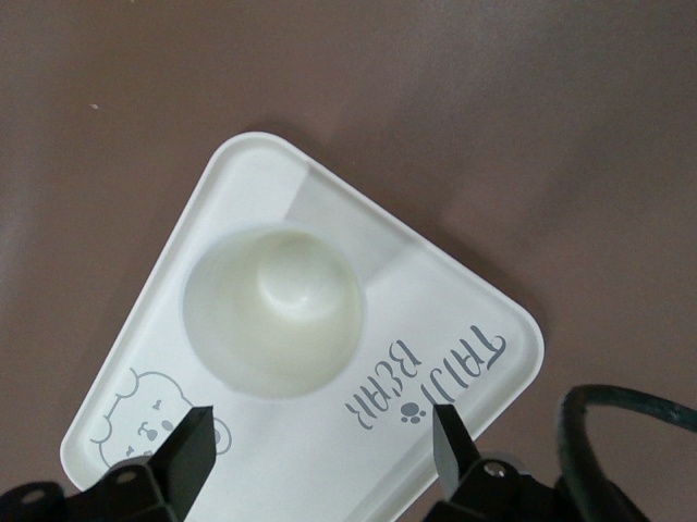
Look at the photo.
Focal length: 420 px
Looking through the camera, the spot at pixel x=246, y=378 is about 10.9in away.
Looking through the camera, the tray @ x=457, y=315 is about 9.5in away.
Looking through the camera, the spot at pixel x=351, y=454 is about 10.9in away.
Looking through the camera, the spot at pixel x=345, y=249 is about 9.6in away.
Looking through the camera, the spot at pixel x=184, y=38 is about 9.2in away.
Looking through the camera, the spot at pixel x=366, y=239 is about 9.4in away.
In this image, the depth of the spot at pixel x=671, y=21 is roughly 7.7in.
